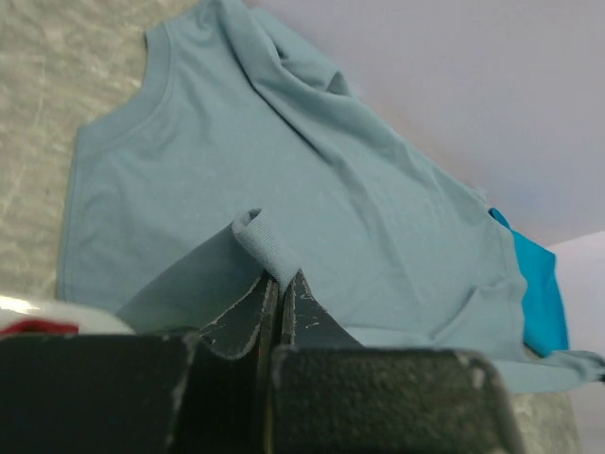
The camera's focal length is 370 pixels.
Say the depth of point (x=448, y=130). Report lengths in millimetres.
I'd estimate 602mm.
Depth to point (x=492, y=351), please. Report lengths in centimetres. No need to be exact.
Around 58cm.
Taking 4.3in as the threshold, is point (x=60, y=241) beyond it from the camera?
Yep.
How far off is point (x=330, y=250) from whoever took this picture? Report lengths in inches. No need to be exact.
17in, roughly.
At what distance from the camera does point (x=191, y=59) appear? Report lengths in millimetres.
Approximately 401mm.
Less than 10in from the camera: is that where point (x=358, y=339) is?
Nope.
